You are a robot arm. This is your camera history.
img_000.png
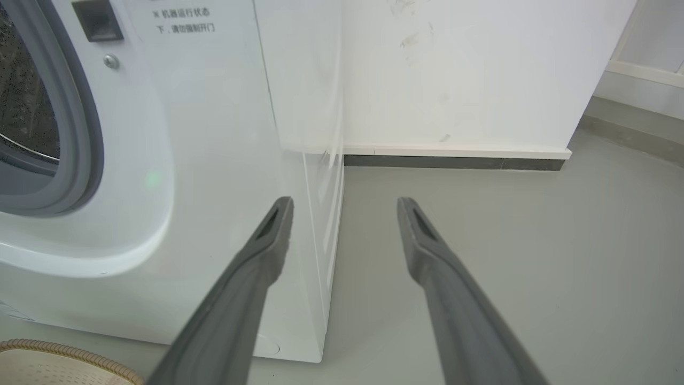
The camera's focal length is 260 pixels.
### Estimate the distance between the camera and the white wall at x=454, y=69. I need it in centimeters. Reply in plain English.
Looks like 68.0 cm.

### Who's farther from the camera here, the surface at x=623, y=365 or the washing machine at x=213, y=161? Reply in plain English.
That would be the surface at x=623, y=365.

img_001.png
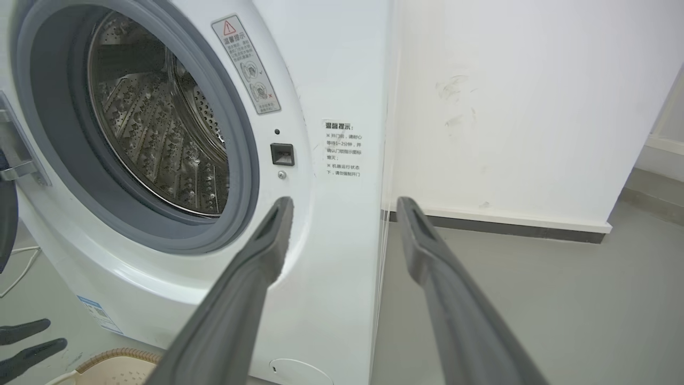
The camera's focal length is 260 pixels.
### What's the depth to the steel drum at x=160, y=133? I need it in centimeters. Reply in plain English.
Its depth is about 63.4 cm.

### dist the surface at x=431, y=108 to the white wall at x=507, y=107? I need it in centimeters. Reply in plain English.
Roughly 19.9 cm in a straight line.

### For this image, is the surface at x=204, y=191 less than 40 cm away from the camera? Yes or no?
No

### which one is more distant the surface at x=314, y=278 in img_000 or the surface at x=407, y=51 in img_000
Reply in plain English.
The surface at x=407, y=51 in img_000 is deeper.

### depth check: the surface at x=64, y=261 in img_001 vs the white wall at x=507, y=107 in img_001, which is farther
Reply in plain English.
My answer is the white wall at x=507, y=107 in img_001.

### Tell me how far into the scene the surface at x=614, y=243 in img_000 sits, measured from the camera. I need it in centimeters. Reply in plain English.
It's 59.6 cm away.

